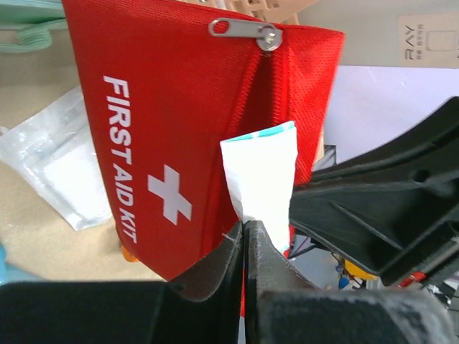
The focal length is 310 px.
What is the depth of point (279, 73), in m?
0.117
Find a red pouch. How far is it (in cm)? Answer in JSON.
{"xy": [151, 128], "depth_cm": 15.5}
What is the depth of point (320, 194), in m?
0.162
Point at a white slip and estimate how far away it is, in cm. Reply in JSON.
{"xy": [263, 172], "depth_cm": 13.9}
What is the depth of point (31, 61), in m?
0.234
